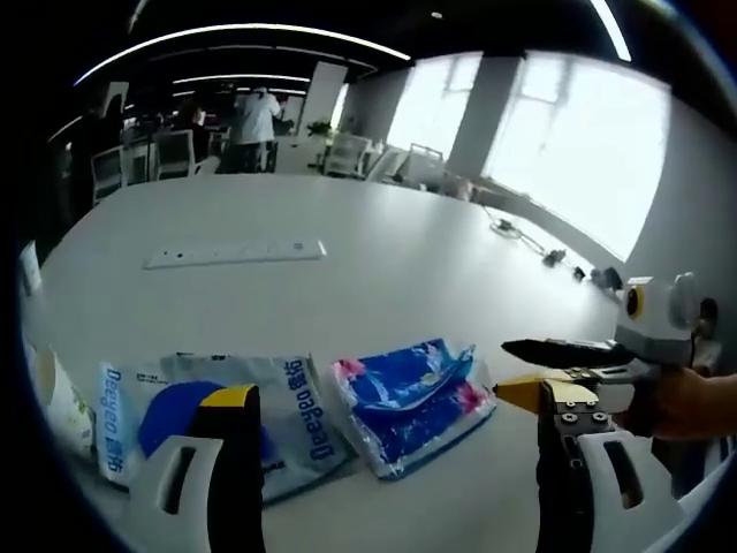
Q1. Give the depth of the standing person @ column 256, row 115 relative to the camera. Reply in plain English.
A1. It's about 170.2 cm away.

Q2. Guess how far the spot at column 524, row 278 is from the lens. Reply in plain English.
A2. The depth is 53.4 cm.

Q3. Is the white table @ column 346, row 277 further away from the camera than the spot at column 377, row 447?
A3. yes

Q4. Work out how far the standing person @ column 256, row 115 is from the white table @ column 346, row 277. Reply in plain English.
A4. The distance is about 249.8 cm.

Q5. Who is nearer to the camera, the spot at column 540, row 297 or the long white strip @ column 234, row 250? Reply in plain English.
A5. The long white strip @ column 234, row 250 is closest.

